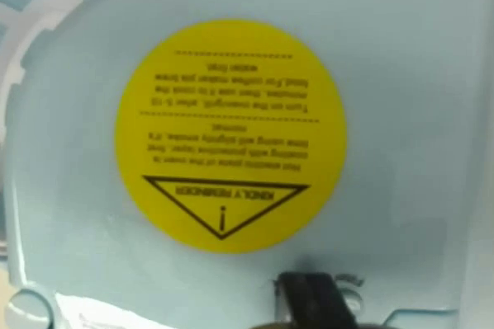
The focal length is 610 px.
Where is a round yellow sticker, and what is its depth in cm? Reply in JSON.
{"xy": [230, 125], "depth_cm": 17.1}
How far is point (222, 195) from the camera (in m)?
0.176
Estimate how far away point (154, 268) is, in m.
0.184
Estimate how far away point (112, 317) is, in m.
0.190
